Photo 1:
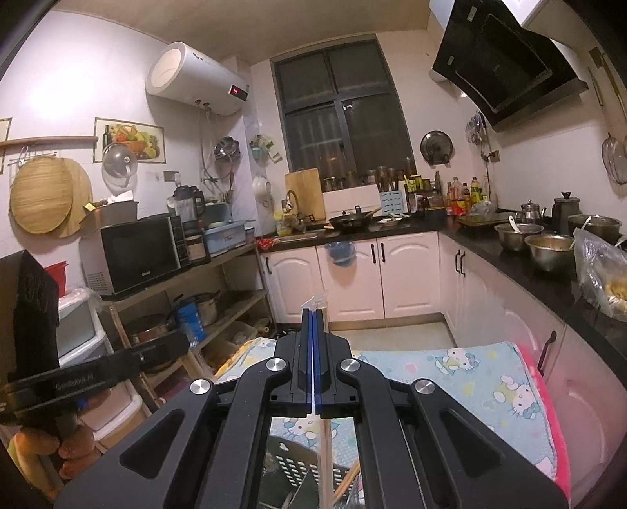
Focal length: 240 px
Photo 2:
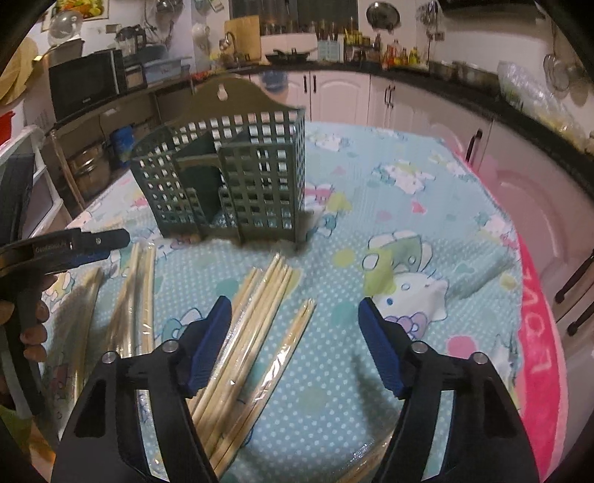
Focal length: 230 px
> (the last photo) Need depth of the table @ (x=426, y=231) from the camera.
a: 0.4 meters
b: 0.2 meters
b
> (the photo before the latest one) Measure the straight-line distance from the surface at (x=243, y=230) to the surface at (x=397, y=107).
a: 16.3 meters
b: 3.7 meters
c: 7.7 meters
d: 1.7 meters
d
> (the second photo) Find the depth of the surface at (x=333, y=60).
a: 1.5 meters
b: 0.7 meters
a
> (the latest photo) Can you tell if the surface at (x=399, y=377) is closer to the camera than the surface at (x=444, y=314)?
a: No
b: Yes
b
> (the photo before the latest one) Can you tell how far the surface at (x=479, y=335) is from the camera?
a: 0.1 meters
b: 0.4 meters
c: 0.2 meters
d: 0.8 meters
d
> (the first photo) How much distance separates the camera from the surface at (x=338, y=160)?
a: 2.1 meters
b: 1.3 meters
a
